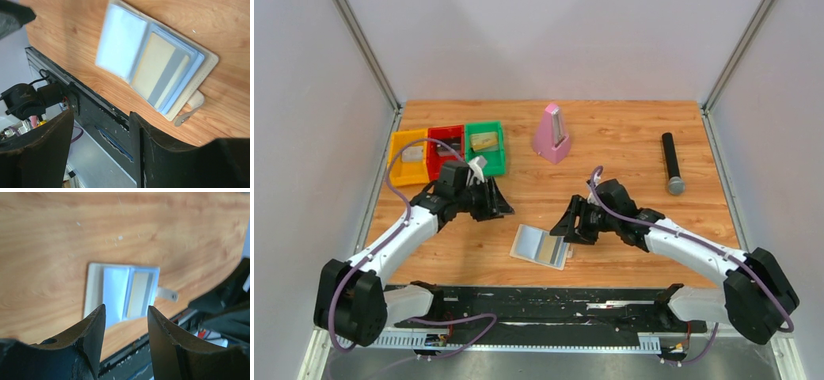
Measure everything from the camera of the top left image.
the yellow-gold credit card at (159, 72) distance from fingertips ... 97 mm
